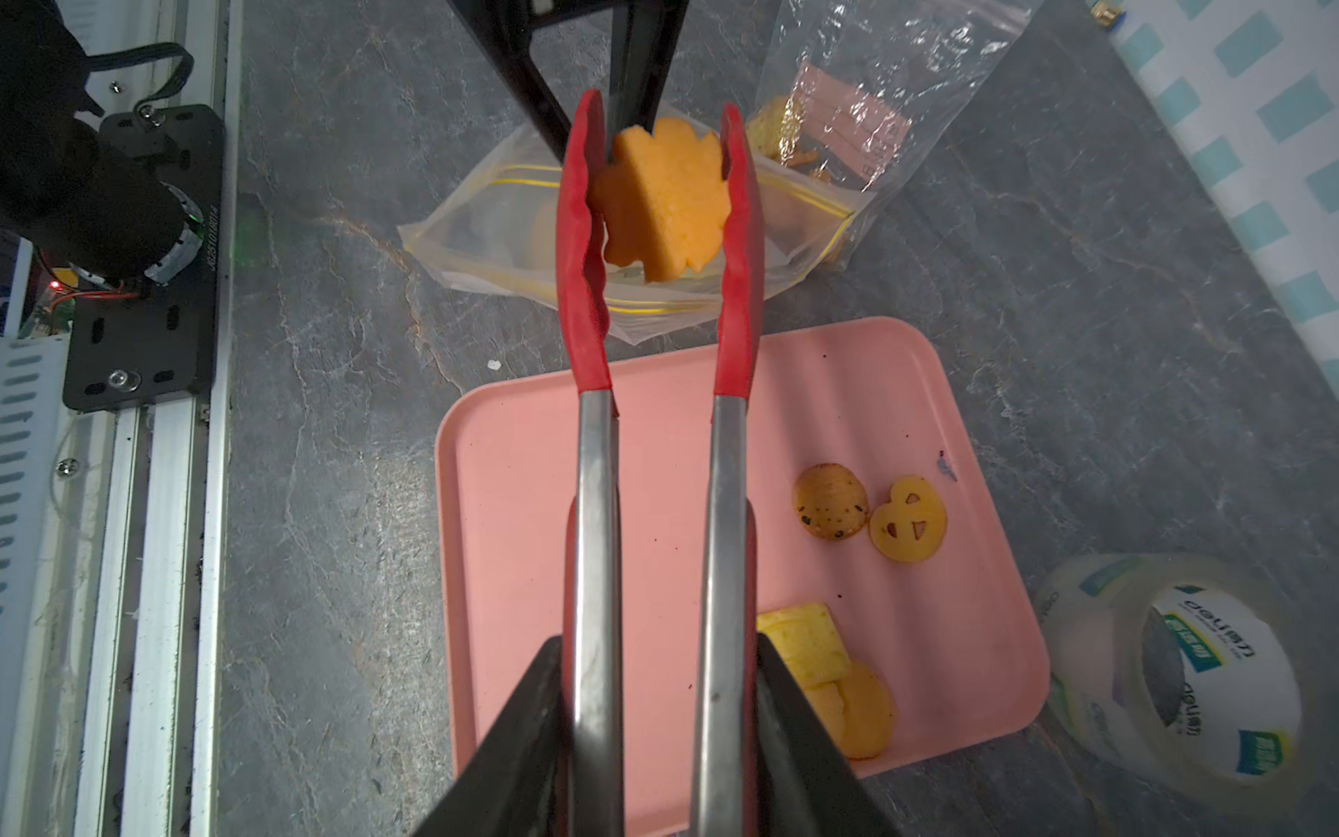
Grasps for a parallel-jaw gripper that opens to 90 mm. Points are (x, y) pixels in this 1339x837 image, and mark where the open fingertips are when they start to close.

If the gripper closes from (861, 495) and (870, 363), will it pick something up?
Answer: No

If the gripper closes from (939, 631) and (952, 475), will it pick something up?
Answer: No

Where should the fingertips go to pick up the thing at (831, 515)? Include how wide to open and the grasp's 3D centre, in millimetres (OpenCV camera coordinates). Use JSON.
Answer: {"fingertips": [[882, 601], [889, 444]], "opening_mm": 85, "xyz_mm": [133, 62, 274]}

